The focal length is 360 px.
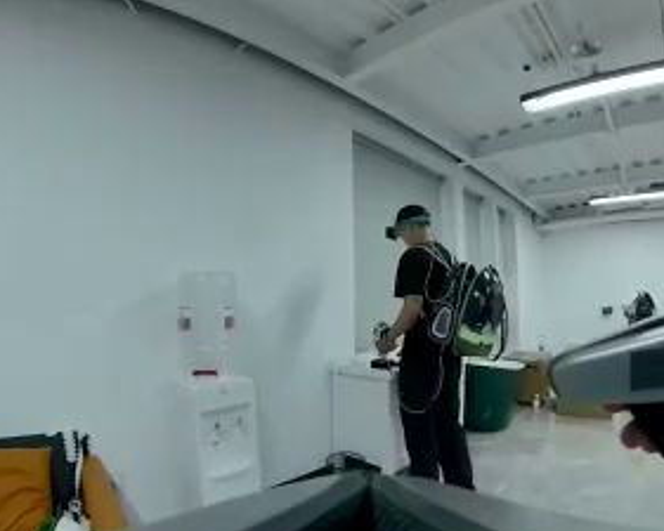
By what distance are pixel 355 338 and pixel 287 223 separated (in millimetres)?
1030

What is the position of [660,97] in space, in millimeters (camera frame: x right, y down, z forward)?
(2984, -1659, 2403)

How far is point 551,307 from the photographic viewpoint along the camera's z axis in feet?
17.144

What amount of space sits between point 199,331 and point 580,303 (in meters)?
5.730

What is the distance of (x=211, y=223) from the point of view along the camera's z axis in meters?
1.962

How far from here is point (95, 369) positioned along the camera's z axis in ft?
4.869

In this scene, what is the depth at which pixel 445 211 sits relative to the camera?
12.996 ft

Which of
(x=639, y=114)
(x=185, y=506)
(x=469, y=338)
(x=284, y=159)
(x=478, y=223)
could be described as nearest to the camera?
(x=469, y=338)

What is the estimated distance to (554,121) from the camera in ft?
10.442

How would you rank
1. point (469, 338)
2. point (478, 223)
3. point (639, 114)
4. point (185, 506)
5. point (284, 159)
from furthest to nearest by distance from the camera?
point (478, 223) → point (639, 114) → point (284, 159) → point (185, 506) → point (469, 338)

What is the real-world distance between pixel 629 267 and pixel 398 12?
5144 millimetres

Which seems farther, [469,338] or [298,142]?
[298,142]

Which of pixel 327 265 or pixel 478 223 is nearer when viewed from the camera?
pixel 327 265

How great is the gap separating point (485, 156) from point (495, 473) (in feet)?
10.573

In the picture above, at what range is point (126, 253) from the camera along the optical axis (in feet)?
5.405

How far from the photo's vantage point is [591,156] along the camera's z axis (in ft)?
12.682

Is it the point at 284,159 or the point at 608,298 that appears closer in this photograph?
the point at 284,159

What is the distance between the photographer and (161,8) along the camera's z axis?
5.998 ft

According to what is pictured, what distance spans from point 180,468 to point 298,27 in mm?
2799

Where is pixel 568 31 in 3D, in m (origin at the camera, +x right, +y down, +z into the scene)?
(1.585, -1.678, 1.961)

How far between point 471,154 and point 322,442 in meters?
3.329

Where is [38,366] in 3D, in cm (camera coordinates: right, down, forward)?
(-130.1, 41.5, 132.0)

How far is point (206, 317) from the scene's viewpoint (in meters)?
1.600
